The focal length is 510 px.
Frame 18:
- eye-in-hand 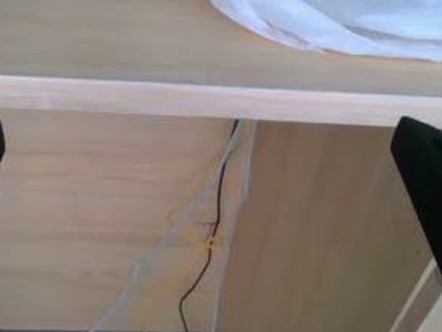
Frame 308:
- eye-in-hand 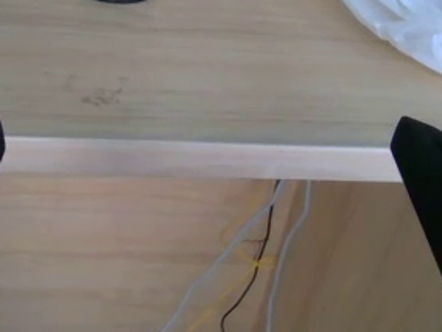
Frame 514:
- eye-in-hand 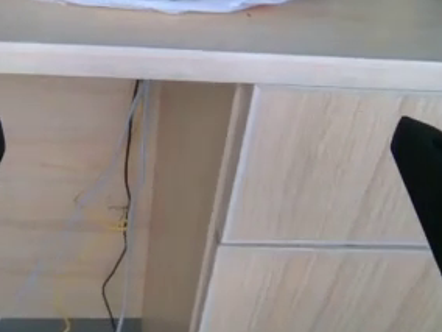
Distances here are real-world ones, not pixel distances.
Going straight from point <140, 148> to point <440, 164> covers 26.2 inches.
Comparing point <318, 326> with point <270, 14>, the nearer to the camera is point <270, 14>.
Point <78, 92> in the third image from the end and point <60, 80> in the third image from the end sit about 0.4 inches from each other.
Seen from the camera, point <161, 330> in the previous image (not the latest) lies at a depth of 38.5 inches.
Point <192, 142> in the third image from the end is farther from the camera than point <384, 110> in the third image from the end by 19.9 inches.
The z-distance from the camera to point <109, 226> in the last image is 34.1 inches.
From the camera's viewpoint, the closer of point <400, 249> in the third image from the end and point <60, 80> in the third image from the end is point <60, 80> in the third image from the end.
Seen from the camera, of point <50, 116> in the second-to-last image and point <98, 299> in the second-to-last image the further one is point <98, 299> in the second-to-last image.
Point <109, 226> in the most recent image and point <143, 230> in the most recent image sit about 2.5 inches from each other.
